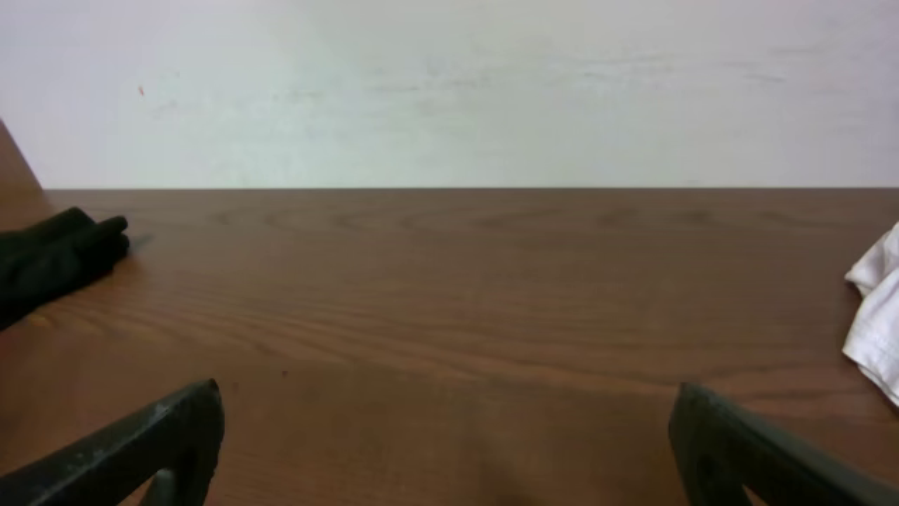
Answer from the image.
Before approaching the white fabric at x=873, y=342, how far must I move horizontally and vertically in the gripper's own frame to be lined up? 27.4 cm to the right, then 10.3 cm down.
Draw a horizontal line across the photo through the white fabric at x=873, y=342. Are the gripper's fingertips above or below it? Below.
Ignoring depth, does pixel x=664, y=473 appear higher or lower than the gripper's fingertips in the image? Lower.
